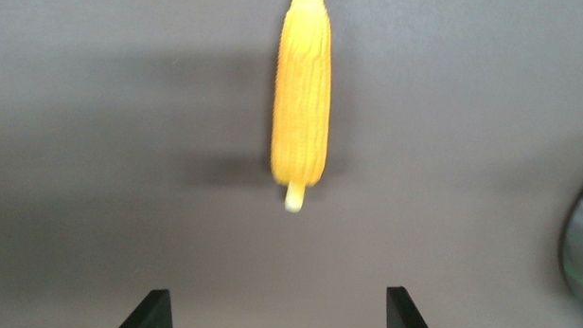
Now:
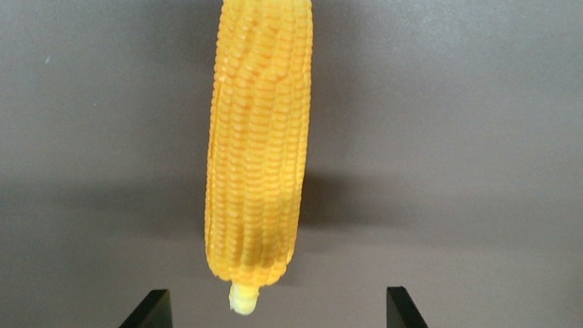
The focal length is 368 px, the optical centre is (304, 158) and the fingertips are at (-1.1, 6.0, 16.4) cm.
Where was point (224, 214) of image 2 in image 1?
[285, 138]
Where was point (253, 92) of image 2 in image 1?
[301, 67]
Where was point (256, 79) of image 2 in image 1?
[302, 59]
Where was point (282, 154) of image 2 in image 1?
[318, 100]
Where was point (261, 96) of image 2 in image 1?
[306, 68]
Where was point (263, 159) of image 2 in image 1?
[308, 104]
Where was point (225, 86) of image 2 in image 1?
[286, 65]
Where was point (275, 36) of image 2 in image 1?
[313, 36]
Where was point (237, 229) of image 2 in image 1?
[292, 146]
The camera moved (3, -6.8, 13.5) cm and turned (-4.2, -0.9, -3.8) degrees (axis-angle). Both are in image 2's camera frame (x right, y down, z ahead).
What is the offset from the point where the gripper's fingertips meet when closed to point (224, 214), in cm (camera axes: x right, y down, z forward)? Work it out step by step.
Same point in image 1: (285, 138)
Lens distortion: small
Corrected for the turn = (285, 138) rotated by (4.2, 0.9, 3.8) degrees = (293, 110)
Parallax in y = 110 - 214 = -104 px
Pixels from centre = 110 - 158 = -48 px
Depth = (focal length · move down - pixels from centre · move ahead) / parallax = (368 · (-6.8) - (-48) · 13.5) / (-104) = (-2502.4 - (-648)) / (-104) = -1854.4 / (-104) = 17.8 cm
Right of the camera = (x - centre x) · depth / focal length = (224 - 304) · 17.8 / 368 = -3.9 cm
Down from the camera = (y - centre y) · depth / focal length = (214 - 158) · 17.8 / 368 = 2.7 cm
From the fingertips = (right, down, depth) - fingertips = (-3.9, 2.7, 17.8) - (-1.1, 6.0, 16.4) = (-2.8, -3.3, 1.4) cm
Would the fingertips close on that exact spot? no
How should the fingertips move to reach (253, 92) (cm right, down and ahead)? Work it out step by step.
Same point in image 1: (301, 67)
Lens distortion: small
Corrected for the turn = (301, 67) rotated by (4.2, 0.9, 3.8) degrees = (314, 38)
Parallax in x = 314 - 253 = 61 px
Pixels from centre = 314 - 304 = 10 px
Depth = (focal length · move right - pixels from centre · move ahead) / parallax = (368 · 3 - 10 · 13.5) / 61 = (1104 - 135) / 61 = 969 / 61 = 15.9 cm
Right of the camera = (x - centre x) · depth / focal length = (253 - 304) · 15.9 / 368 = -2.2 cm
Down from the camera = (y - centre y) · depth / focal length = (92 - 158) · 15.9 / 368 = -2.9 cm
From the fingertips = (right, down, depth) - fingertips = (-2.2, -2.9, 15.9) - (-1.1, 6.0, 16.4) = (-1.1, -8.9, -0.5) cm
Would the fingertips close on that exact spot? no
